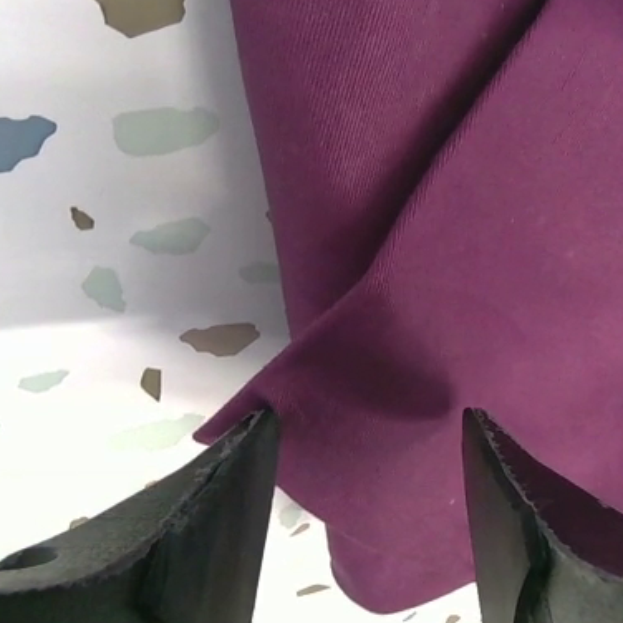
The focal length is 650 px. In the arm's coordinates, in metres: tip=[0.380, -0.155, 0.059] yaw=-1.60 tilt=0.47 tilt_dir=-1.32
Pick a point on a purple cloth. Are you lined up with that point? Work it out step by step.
Purple cloth: at (592, 154)
Going straight down, the gripper lands at: (357, 392)
Offset right in the image ≈ 0.058 m
Offset up in the image ≈ 0.049 m
Image right, in the arm's axes = (cos(yaw), sin(yaw)) = (cos(-1.60), sin(-1.60)) = (-0.029, -1.000)
Image up, in the arm's axes = (-sin(yaw), cos(yaw)) = (1.000, -0.029)
Move = offset right × image right + offset up × image up = 0.058 × (-0.029, -1.000) + 0.049 × (1.000, -0.029) = (0.047, -0.059) m
Goal = tip + move = (0.380, -0.155) + (0.047, -0.059) = (0.427, -0.214) m
Distance to move = √(0.047² + (-0.059)²) = 0.075 m
Lined up (within 0.02 m)? 0.075 ≥ 0.02, so no
